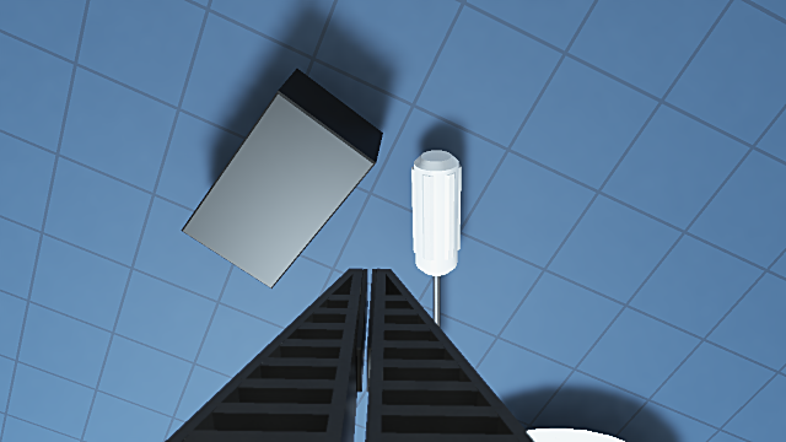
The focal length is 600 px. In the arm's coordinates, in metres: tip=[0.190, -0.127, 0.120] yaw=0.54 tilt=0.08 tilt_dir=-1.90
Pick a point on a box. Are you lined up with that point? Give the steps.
Box: pixel (285, 179)
Where the gripper would land: (398, 123)
Error right in the image ≈ -0.041 m
Error up in the image ≈ -0.013 m
Image right, in the arm's axes = (cos(yaw), sin(yaw)) = (cos(0.54), sin(0.54)) = (0.858, 0.514)
Image up, in the arm's axes = (-sin(yaw), cos(yaw)) = (-0.514, 0.858)
Move = error right · image right + error up · image up = -0.041 · (0.858, 0.514) + (-0.013) · (-0.514, 0.858) = (-0.028, -0.032) m
Target = tip + move = (0.190, -0.127) + (-0.028, -0.032) = (0.162, -0.159) m
Distance to move = √((-0.028)² + (-0.032)²) = 0.043 m
Lined up (within 0.02 m)? 0.043 ≥ 0.02, so no
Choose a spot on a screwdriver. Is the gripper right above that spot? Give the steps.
Screwdriver: pixel (436, 216)
Where the gripper would land: (398, 123)
Error right in the image ≈ 0.019 m
Error up in the image ≈ -0.033 m
Image right, in the arm's axes = (cos(yaw), sin(yaw)) = (cos(0.54), sin(0.54)) = (0.858, 0.514)
Image up, in the arm's axes = (-sin(yaw), cos(yaw)) = (-0.514, 0.858)
Move = error right · image right + error up · image up = 0.019 · (0.858, 0.514) + (-0.033) · (-0.514, 0.858) = (0.033, -0.019) m
Target = tip + move = (0.190, -0.127) + (0.033, -0.019) = (0.223, -0.146) m
Distance to move = √(0.033² + (-0.019)²) = 0.038 m
Lined up (within 0.02 m)? 0.038 ≥ 0.02, so no
